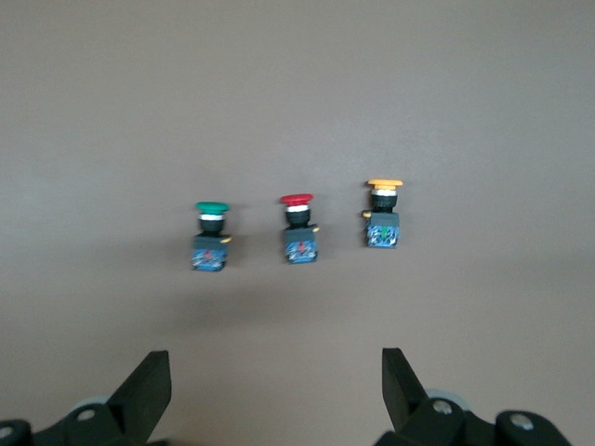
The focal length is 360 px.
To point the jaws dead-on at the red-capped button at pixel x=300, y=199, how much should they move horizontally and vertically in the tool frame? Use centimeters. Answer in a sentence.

The alignment correction needed for the red-capped button at pixel x=300, y=199 in the tool frame is 1.4 centimeters to the right and 5.9 centimeters up.

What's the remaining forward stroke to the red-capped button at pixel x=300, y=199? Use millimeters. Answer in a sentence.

Along the tool axis, the red-capped button at pixel x=300, y=199 sits beyond the tool tip by 253 millimeters.

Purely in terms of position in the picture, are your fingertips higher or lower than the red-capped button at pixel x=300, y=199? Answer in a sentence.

In the picture, the fingertips appear lower than the red-capped button at pixel x=300, y=199.

